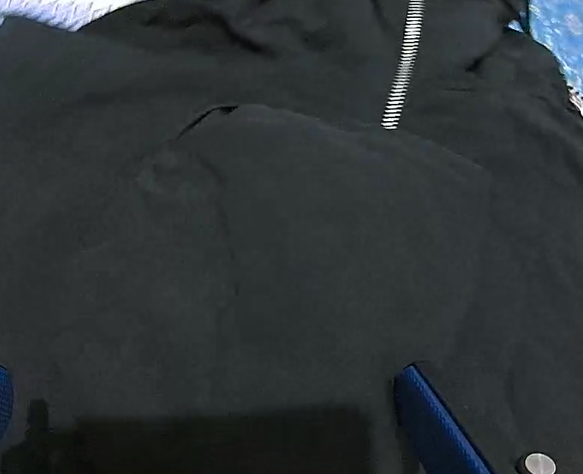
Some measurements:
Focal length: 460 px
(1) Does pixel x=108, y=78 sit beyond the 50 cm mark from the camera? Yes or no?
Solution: No.
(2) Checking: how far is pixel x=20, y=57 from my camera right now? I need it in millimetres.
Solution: 221 mm, roughly.
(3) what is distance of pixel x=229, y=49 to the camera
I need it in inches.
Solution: Depth: 8.9 in.
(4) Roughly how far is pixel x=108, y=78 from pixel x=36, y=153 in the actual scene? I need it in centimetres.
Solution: Close to 5.7 cm.
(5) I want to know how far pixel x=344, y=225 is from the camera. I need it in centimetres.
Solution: The camera is 13.9 cm from pixel x=344, y=225.
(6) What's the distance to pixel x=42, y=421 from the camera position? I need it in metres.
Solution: Depth: 0.122 m.
